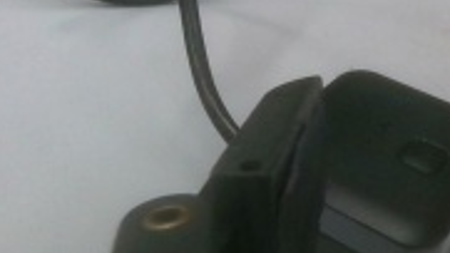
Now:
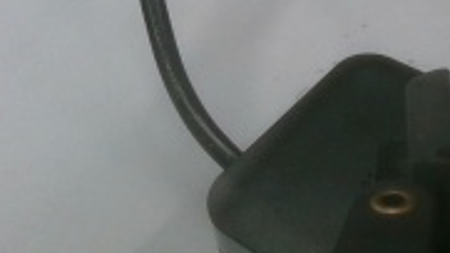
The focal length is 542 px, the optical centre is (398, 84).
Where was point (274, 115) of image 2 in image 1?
hidden
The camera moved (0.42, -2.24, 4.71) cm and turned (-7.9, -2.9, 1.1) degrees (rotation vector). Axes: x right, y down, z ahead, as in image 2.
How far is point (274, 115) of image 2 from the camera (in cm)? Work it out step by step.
Same point in image 1: hidden, so can't triangulate
Estimated depth ≈ 19.6 cm
